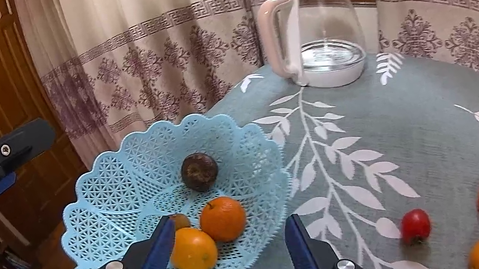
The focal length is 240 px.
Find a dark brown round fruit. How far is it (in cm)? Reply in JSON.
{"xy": [199, 171], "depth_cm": 24.8}
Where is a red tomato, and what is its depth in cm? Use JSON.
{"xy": [415, 226], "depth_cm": 14.0}
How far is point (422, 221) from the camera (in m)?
0.14
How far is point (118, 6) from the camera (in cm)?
72.1
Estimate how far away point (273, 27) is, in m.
0.30
